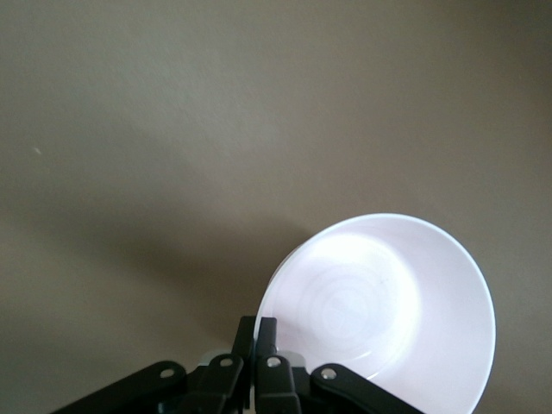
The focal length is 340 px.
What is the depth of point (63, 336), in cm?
26.9
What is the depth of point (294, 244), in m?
0.302
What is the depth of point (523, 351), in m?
0.378
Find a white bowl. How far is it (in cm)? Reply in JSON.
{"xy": [382, 297], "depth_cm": 20.0}
